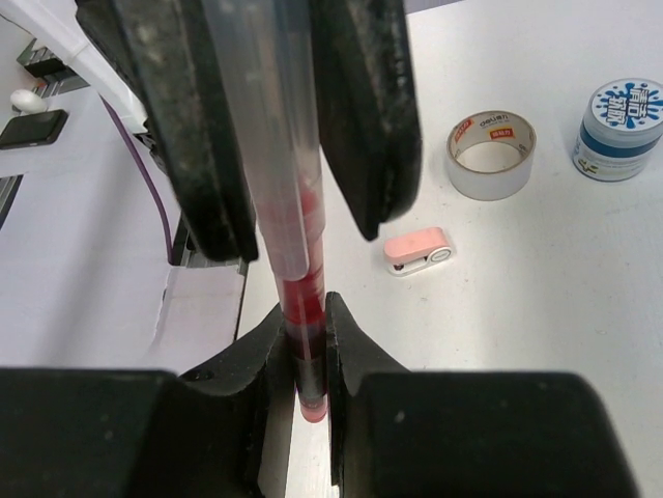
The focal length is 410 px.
**Question:** How do the point at (x=144, y=482) and the point at (x=84, y=63) compare, which is closer to the camera?
**Answer:** The point at (x=144, y=482)

**Question:** camera to the point at (x=1, y=279) distance pls
**Answer:** 625 millimeters

**Question:** How far does the point at (x=191, y=303) lie from the point of view of this shot?
**Answer:** 489 millimeters

**Question:** I'm trying to tell which is farther from the camera, the point at (x=124, y=354) or the point at (x=104, y=145).
**Answer:** The point at (x=104, y=145)

